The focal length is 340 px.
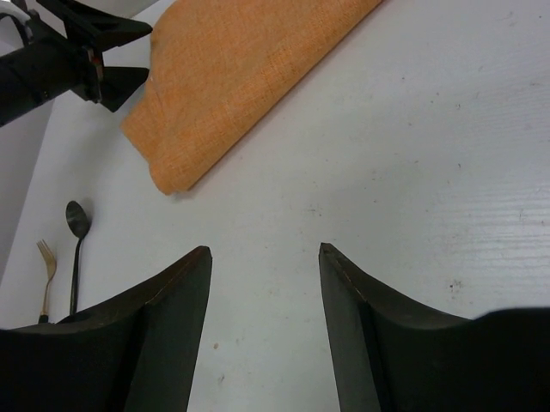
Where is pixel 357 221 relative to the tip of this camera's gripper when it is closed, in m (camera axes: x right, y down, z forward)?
(0.065, -0.009, 0.104)

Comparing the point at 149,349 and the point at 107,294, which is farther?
the point at 107,294

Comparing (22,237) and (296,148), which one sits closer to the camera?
(296,148)

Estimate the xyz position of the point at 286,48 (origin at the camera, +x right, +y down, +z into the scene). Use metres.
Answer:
(0.009, -0.147, 0.311)

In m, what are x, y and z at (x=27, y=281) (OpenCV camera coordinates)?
(-0.399, 0.117, 0.536)

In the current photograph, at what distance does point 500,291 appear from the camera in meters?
0.194

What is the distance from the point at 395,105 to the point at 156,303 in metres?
0.238

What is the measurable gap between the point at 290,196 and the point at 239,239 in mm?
64

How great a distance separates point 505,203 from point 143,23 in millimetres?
432

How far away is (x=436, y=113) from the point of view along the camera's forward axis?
0.790 ft

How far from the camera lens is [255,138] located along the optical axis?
33.4cm

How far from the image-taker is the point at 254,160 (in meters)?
0.327

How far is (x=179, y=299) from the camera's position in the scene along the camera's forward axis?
10.1 centimetres

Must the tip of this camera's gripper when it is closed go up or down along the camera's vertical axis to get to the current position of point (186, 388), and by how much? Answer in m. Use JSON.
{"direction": "down", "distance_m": 0.039}

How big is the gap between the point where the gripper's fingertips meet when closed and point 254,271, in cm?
14.9

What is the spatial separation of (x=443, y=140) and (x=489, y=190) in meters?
0.046

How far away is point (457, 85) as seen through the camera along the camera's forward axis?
23.8 cm

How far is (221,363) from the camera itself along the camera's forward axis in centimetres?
28.7

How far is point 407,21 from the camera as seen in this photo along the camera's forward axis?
0.274m

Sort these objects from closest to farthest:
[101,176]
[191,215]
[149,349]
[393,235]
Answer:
[149,349]
[393,235]
[191,215]
[101,176]

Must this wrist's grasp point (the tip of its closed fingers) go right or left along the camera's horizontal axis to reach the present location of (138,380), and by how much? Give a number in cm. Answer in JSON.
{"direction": "left", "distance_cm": 2.4}

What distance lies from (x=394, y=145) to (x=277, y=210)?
0.360 feet

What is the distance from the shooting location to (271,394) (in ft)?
0.836

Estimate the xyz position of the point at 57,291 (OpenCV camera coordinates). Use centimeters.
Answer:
(-31.0, 11.7, 47.5)

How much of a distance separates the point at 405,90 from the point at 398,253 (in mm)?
126

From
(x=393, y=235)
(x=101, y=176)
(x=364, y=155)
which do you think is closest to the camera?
(x=393, y=235)

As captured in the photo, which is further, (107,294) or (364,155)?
(107,294)
